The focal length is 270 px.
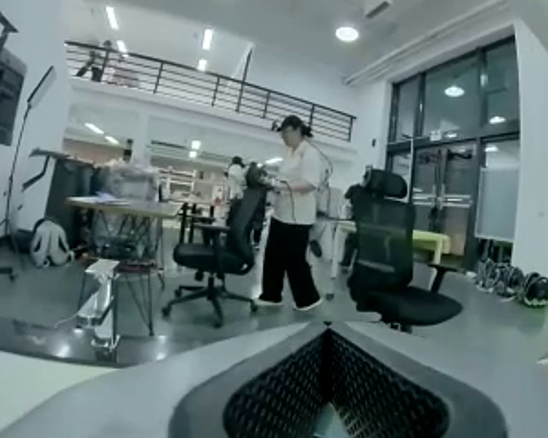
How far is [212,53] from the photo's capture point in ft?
23.197

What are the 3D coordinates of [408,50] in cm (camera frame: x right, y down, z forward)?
(278.0, -360.6, 474.0)

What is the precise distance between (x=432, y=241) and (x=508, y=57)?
400.6cm

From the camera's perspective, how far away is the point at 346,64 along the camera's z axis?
655.4 centimetres

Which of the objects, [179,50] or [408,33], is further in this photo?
[179,50]

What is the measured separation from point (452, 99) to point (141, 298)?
241.19 inches

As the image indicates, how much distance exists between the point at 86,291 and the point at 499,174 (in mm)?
5598

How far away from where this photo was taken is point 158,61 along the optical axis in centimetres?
533.5

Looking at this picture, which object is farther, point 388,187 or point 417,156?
point 417,156

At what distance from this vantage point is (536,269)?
2.794 meters

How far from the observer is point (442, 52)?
13.758ft

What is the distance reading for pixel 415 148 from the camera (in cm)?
538.0

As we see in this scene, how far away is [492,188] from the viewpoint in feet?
12.365

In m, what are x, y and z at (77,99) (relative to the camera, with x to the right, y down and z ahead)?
(-3.999, -2.244, 4.744)

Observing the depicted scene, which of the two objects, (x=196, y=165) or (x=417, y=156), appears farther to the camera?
(x=196, y=165)

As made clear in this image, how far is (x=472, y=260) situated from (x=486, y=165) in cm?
175.1

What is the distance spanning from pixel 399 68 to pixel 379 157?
2.188 metres

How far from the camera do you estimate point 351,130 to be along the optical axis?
6.932m

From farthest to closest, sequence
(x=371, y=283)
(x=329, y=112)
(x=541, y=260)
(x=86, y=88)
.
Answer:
(x=329, y=112) > (x=86, y=88) > (x=541, y=260) > (x=371, y=283)

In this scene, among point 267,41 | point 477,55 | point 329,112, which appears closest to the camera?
point 477,55

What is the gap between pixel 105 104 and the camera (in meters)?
4.922

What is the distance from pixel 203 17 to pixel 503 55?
20.899 feet

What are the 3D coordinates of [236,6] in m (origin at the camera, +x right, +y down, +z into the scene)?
(-1.026, -4.806, 5.276)
